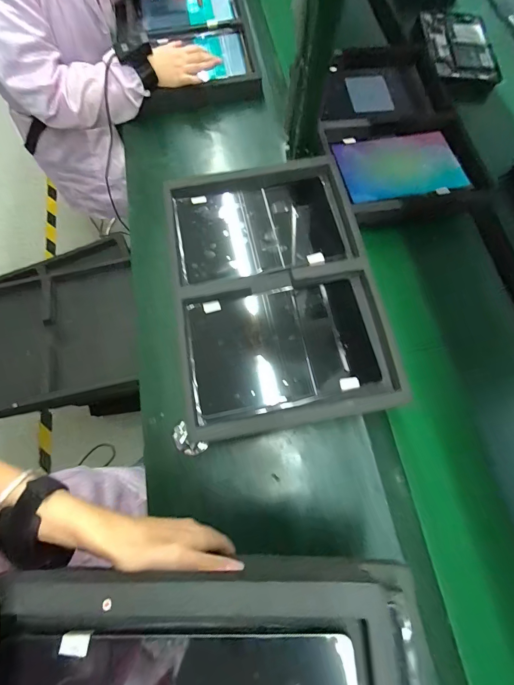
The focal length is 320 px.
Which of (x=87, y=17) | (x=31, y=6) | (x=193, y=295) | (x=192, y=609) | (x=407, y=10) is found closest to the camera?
(x=192, y=609)

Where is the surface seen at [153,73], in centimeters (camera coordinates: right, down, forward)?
(-22.3, -58.1, 69.5)

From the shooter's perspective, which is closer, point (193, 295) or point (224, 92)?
point (193, 295)

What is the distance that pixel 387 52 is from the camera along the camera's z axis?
74.9cm

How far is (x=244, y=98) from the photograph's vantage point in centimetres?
74.8

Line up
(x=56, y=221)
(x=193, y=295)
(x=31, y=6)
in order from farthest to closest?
1. (x=56, y=221)
2. (x=31, y=6)
3. (x=193, y=295)

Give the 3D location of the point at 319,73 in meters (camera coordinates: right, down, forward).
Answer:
(0.103, -0.444, 0.532)

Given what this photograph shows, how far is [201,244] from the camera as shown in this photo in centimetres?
52.4

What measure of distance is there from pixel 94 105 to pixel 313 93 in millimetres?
476

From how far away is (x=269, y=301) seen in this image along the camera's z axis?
1.606 ft

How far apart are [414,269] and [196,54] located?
0.658 metres

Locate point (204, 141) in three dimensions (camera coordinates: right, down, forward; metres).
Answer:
(-0.118, -0.455, 0.729)

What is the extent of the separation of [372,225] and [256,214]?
23.9cm

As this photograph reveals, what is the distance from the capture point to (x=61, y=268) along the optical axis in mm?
785

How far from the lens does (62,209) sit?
1569 millimetres

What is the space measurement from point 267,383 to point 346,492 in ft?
0.705

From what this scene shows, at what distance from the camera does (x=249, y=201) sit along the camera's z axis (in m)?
0.549

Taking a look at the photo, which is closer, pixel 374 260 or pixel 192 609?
pixel 192 609

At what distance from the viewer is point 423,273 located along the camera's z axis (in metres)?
0.672

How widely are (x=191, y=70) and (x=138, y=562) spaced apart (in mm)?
897

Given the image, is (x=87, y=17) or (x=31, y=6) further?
(x=87, y=17)

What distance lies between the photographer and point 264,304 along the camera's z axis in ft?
1.603

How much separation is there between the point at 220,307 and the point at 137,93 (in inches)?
22.27
